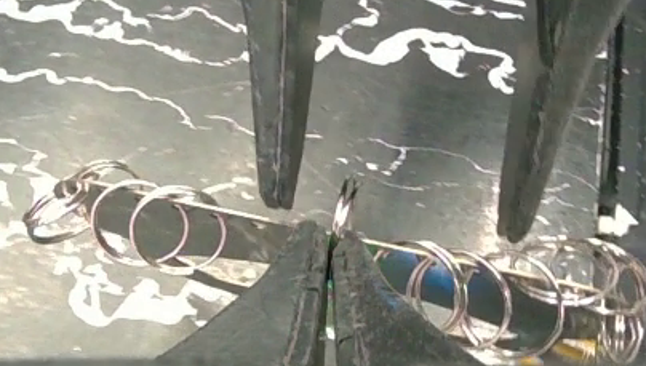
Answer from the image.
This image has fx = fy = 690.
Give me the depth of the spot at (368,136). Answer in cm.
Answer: approx. 32.3cm
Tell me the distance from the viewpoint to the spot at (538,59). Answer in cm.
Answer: approx. 13.3cm
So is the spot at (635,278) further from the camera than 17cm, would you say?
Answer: yes
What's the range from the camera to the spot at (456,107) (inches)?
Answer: approx. 12.9in
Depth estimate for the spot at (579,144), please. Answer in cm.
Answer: approx. 32.4cm
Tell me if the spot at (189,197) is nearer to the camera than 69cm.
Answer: yes
